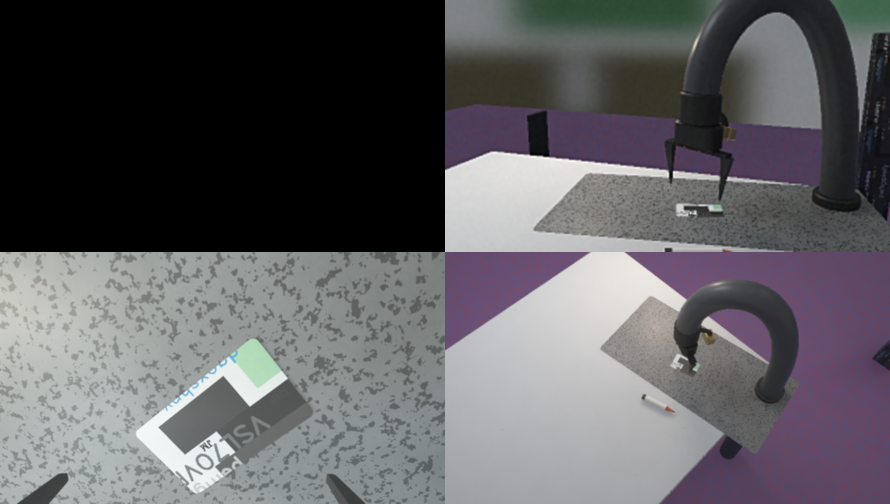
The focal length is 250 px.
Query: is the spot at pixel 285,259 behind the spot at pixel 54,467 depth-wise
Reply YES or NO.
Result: NO.
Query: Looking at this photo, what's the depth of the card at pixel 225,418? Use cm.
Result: 13.6
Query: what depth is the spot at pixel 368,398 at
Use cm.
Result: 13.2
